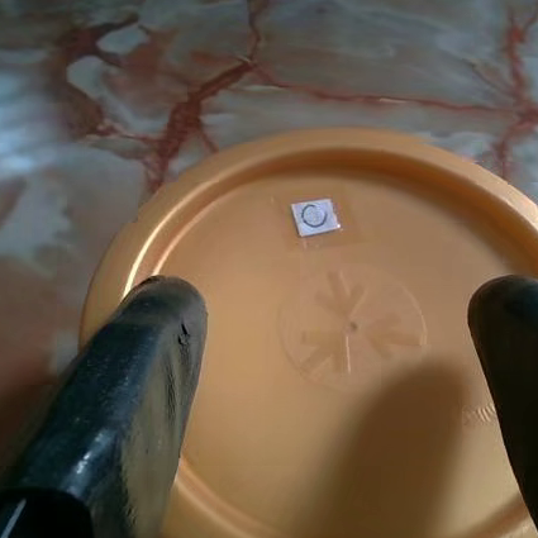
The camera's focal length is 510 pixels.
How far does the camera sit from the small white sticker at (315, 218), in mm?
The depth is 142 mm.

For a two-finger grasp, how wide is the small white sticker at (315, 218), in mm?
Maybe 12 mm.

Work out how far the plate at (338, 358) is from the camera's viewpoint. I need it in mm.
Roughly 119 mm from the viewpoint.

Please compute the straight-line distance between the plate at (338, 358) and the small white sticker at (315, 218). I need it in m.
0.043 m or so.

